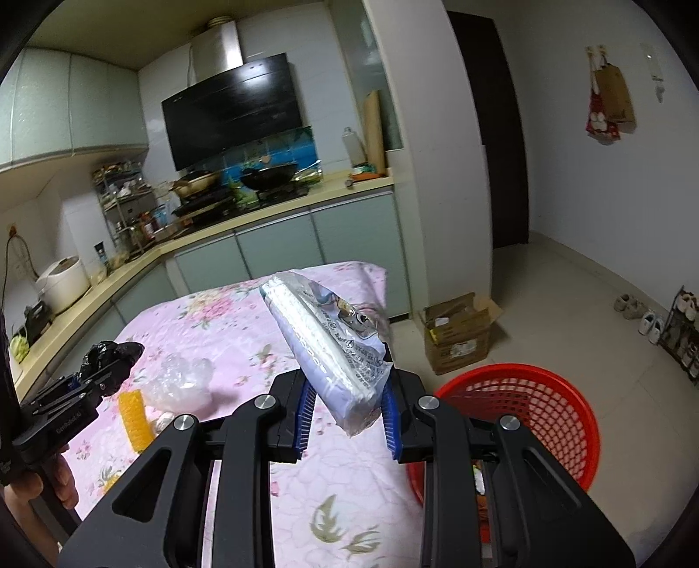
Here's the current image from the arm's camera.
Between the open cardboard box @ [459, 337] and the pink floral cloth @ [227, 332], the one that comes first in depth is the pink floral cloth.
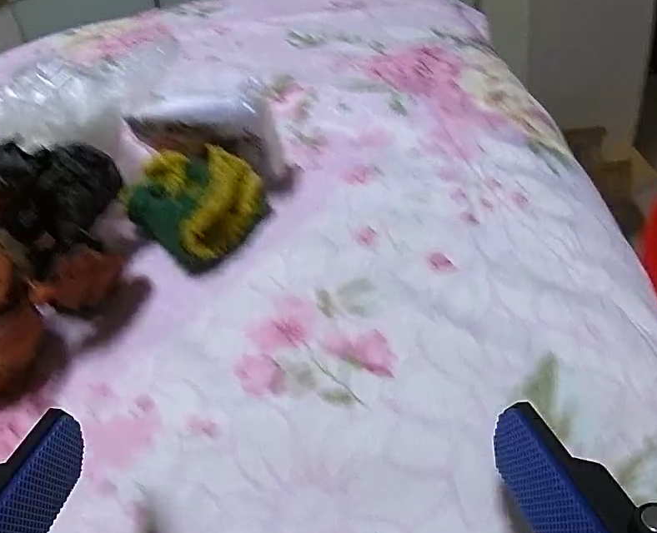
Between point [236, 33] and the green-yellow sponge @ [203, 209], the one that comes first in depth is the green-yellow sponge @ [203, 209].
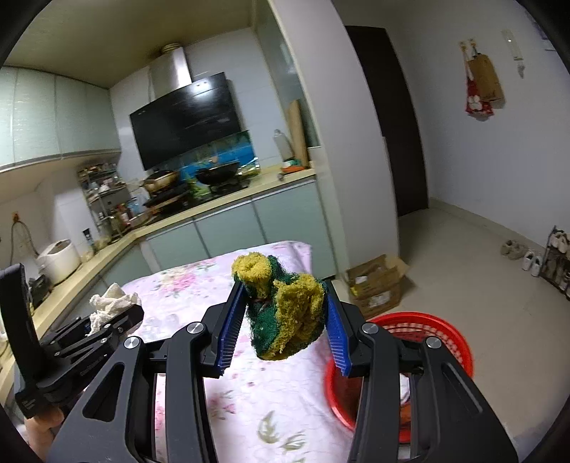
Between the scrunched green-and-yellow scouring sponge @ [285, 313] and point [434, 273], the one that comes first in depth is the scrunched green-and-yellow scouring sponge @ [285, 313].
